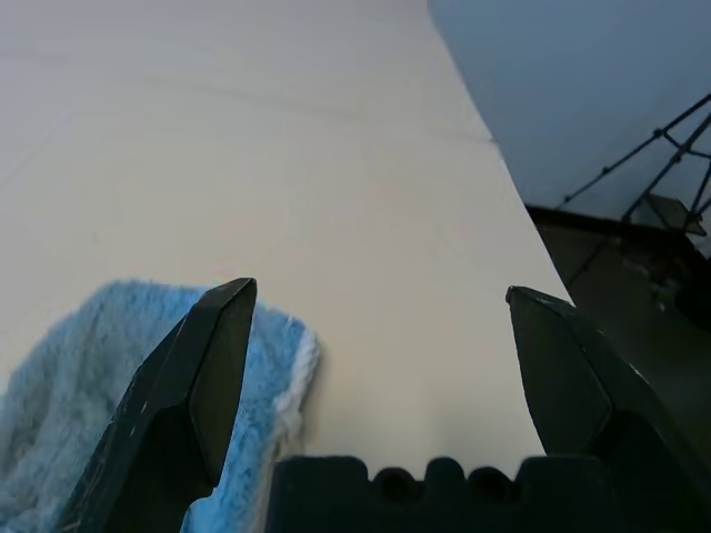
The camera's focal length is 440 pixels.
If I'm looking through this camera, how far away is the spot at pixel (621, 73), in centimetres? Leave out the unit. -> 144
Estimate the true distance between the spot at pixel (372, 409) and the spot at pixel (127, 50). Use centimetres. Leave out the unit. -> 44
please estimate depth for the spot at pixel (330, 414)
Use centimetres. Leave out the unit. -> 23
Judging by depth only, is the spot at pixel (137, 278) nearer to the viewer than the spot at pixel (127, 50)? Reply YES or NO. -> YES
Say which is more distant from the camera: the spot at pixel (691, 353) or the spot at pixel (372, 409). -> spot at pixel (691, 353)
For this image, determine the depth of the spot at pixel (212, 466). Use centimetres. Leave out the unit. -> 9
